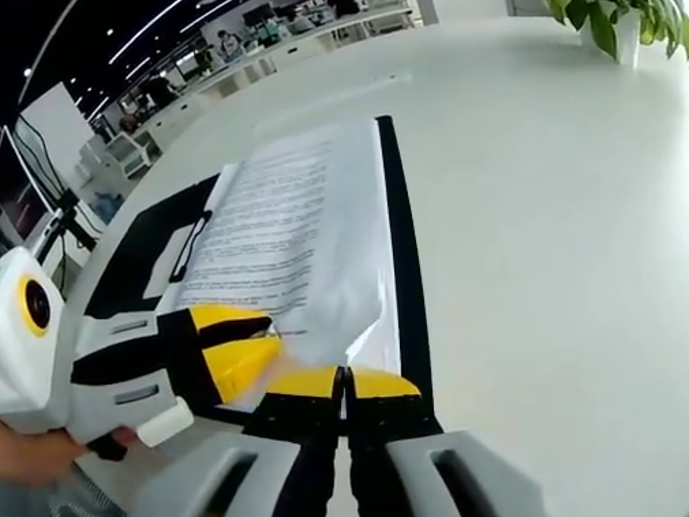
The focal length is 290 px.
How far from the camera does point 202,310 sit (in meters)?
0.157

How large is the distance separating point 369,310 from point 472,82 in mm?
351

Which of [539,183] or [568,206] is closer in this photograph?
[568,206]

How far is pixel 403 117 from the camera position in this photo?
299 millimetres

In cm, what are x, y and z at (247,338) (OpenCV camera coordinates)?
(-5.8, 4.9, 16.2)

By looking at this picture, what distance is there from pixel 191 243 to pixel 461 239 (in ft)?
0.817

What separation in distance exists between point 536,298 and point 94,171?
413.1 cm

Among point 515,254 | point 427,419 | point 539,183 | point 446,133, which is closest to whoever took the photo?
point 427,419

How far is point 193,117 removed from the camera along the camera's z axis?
210.2 centimetres

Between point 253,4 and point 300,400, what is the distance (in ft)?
20.784

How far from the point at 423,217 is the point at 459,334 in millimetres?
89

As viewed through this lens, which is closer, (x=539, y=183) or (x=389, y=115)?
(x=539, y=183)

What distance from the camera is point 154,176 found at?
585mm

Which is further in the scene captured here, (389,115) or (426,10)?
(426,10)

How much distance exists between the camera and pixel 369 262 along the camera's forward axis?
0.170 metres

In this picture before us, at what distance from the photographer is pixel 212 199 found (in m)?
0.314

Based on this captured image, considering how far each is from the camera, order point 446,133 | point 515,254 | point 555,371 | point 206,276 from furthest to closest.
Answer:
point 446,133 > point 206,276 > point 515,254 > point 555,371

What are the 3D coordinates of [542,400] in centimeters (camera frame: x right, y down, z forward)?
(9.2, 6.7, 9.9)

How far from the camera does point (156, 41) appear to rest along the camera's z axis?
3.312 meters

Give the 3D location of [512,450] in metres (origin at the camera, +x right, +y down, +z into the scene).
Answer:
(0.075, 0.087, 0.091)

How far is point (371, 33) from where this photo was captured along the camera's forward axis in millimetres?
3154

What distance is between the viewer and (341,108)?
37.9cm

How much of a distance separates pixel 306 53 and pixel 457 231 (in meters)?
2.329
